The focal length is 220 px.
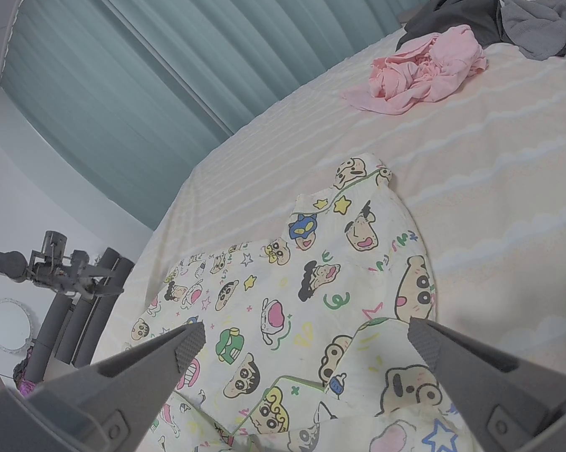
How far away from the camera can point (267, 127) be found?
0.83m

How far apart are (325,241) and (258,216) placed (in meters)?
0.19

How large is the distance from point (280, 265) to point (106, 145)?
2145 millimetres

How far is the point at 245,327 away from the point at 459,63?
19.35 inches

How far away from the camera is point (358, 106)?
41.4 centimetres

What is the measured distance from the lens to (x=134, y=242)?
2.14 m

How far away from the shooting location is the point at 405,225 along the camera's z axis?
17.4 centimetres

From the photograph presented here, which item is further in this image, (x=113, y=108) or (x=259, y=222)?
(x=113, y=108)

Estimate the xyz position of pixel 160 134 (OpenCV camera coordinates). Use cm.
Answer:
(-96.8, -69.5, 148.9)

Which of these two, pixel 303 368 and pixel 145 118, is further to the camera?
pixel 145 118

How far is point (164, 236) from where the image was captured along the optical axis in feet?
2.60

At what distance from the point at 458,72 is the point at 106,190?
2726mm

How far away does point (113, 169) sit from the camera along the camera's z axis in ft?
5.67

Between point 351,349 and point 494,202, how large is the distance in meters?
0.18

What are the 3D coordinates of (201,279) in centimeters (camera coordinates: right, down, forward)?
(-15.6, 10.2, 39.7)

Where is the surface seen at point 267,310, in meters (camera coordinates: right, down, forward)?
(-0.019, 0.098, 0.245)

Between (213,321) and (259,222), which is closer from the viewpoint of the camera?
(213,321)

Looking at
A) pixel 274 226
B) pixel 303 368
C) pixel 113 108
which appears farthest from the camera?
pixel 113 108

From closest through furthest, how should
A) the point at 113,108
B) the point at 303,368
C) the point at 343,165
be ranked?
the point at 303,368
the point at 343,165
the point at 113,108

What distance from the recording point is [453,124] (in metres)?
0.22

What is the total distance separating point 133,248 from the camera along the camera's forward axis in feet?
6.92

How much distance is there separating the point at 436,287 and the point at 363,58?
0.89m

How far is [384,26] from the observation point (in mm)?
896
